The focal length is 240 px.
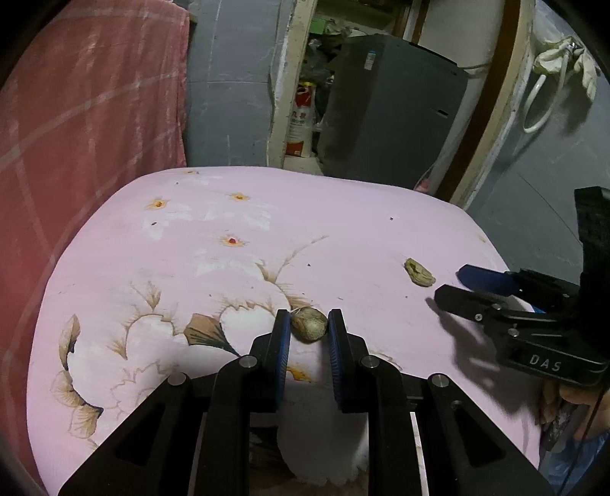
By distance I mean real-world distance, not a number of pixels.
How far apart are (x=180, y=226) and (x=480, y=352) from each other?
235 mm

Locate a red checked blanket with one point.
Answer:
(88, 134)

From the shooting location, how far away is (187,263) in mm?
131

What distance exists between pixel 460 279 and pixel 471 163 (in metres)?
0.78

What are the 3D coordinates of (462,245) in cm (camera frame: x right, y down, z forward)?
(16.4, -1.2, 20.7)

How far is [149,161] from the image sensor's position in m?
0.29

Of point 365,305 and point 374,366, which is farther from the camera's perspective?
point 365,305

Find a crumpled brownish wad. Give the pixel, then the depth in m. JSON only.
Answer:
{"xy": [310, 323], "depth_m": 0.112}

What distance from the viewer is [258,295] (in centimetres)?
13.3

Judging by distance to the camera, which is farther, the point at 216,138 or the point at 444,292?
the point at 216,138

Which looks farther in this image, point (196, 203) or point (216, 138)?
point (216, 138)

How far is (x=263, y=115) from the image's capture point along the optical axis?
0.48 m

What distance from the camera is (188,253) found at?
0.14 meters

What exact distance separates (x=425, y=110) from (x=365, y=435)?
115.6cm

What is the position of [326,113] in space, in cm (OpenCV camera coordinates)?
(12.1, -85.9, 121.0)

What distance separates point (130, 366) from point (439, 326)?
185 mm

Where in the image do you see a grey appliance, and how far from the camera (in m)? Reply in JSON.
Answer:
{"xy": [393, 107], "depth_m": 0.787}

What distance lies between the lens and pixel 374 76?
0.69 metres

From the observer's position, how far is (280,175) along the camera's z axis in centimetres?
22.5

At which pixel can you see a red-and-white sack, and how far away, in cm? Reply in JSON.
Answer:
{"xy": [301, 122], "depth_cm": 127.9}

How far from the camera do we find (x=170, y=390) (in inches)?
2.21
